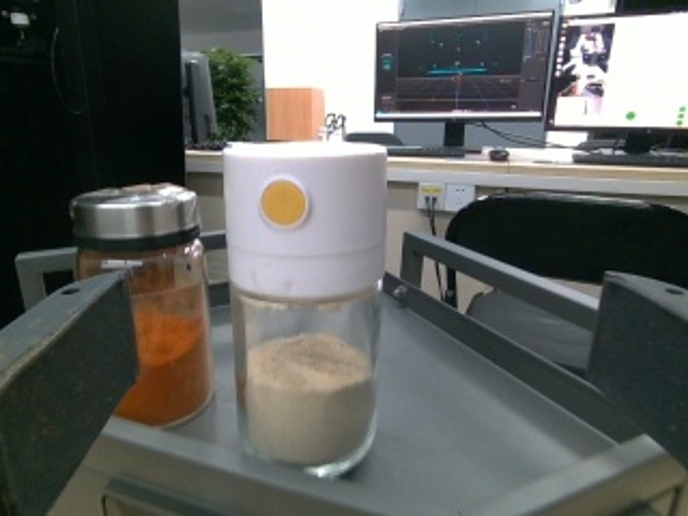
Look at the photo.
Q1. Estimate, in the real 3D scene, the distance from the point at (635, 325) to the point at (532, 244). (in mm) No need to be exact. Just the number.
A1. 850

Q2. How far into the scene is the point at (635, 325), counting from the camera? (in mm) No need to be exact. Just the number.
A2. 87

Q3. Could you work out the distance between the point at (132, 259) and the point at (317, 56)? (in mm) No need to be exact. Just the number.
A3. 4252

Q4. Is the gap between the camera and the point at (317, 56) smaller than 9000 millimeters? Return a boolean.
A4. true

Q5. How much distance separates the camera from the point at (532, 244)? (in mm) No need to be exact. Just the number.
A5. 884

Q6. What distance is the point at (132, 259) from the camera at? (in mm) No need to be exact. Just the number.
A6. 210

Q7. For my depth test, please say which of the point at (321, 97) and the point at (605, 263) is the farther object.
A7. point at (321, 97)

